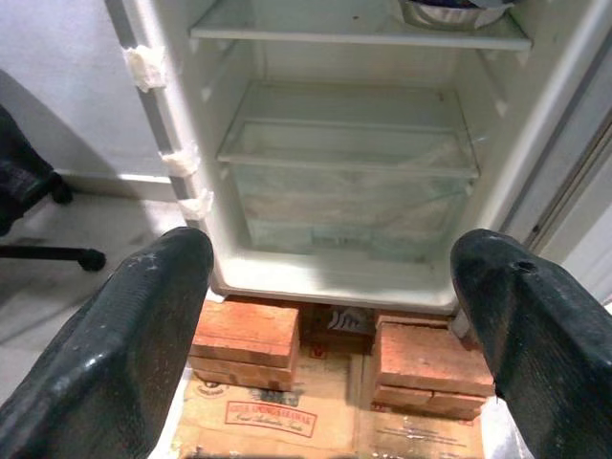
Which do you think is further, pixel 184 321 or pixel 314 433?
pixel 314 433

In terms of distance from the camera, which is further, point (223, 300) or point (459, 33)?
point (223, 300)

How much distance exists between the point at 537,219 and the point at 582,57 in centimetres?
16.6

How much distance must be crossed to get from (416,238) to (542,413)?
616mm

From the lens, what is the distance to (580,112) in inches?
13.62

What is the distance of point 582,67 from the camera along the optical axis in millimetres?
334

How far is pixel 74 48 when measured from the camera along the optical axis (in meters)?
0.832

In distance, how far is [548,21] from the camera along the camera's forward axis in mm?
376

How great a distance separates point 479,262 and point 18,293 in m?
1.139

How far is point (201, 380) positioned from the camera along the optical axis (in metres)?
0.797

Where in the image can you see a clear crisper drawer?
(348, 191)

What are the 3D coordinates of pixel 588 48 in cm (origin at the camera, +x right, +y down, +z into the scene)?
(23.7, -15.0, 32.6)

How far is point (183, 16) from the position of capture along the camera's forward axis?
1.386 ft

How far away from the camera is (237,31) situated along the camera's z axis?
43.7 cm

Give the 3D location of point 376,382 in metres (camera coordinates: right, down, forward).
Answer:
(0.118, 0.281, 0.681)

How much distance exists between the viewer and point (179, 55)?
1.388ft

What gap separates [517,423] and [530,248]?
1.417 feet

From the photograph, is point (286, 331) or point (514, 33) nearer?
point (514, 33)
